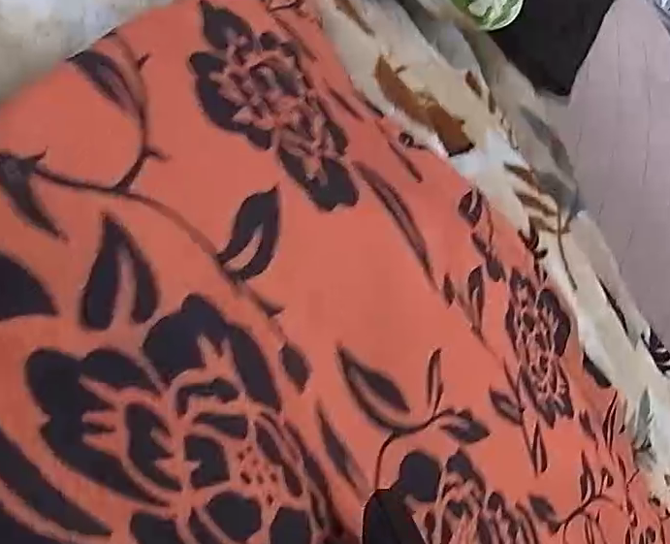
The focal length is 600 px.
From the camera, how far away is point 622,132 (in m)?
0.516

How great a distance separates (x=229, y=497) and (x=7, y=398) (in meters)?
0.047

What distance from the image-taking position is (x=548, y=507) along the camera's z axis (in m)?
0.237

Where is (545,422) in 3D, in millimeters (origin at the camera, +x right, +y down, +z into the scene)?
(102, 68, 266)

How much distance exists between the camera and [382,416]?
0.173 m

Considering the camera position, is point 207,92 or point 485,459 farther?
point 485,459

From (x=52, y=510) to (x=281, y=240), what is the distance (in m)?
0.101

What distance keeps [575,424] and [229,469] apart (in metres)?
0.241

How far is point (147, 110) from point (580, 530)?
10.18 inches

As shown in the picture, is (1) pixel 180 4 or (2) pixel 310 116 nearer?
(1) pixel 180 4

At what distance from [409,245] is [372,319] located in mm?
47

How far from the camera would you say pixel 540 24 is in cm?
47.6

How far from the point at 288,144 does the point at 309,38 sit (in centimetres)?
8.7

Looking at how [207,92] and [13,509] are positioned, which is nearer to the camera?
[13,509]

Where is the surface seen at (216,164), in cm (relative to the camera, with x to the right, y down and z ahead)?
(-3.1, -3.0, 15.8)

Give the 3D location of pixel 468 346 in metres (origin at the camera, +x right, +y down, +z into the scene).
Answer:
(0.053, 0.028, 0.231)

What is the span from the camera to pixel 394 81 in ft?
1.031

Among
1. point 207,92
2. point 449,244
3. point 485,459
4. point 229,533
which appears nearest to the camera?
point 229,533

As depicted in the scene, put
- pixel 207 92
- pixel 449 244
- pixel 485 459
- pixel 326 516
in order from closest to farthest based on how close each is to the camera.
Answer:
pixel 326 516 < pixel 207 92 < pixel 485 459 < pixel 449 244

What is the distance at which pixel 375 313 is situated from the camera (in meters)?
0.188

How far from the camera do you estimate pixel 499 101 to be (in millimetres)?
499

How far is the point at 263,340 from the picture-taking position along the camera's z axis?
0.469 ft

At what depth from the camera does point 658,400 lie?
530mm
